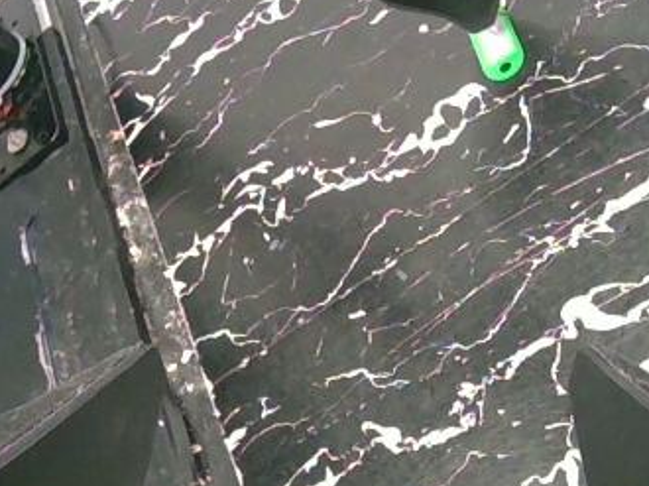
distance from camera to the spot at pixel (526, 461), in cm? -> Approximately 30.6 centimeters.
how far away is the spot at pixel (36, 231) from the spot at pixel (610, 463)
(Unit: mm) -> Approximately 477 millimeters.
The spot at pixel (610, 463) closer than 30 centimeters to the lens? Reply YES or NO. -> YES.
